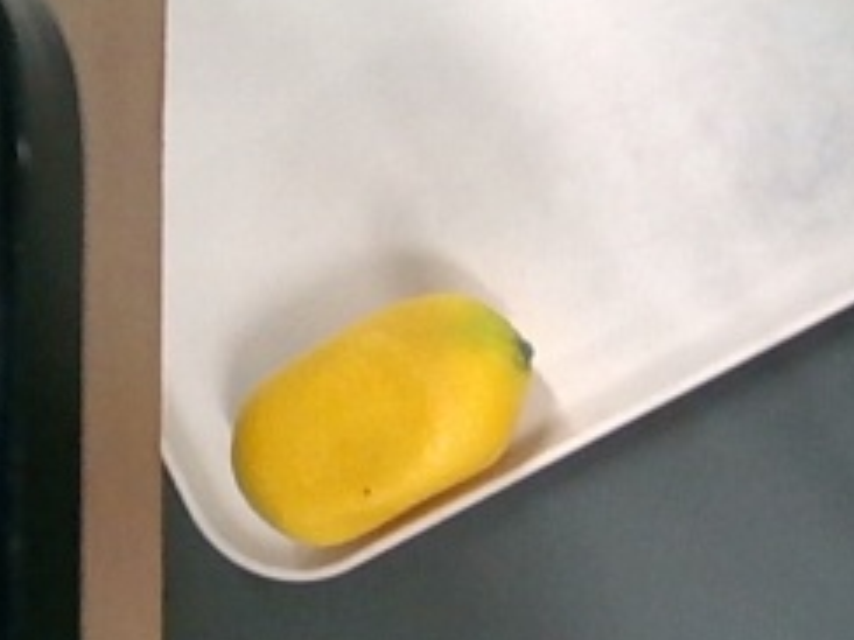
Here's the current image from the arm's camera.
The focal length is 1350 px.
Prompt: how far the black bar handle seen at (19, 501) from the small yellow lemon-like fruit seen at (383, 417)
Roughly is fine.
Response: It's about 22 cm.

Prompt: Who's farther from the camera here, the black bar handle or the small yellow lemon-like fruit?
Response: It would be the small yellow lemon-like fruit.

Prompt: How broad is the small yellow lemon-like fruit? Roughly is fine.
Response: Somewhere near 5 cm.

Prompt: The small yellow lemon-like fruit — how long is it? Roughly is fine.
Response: My estimate is 8 cm.

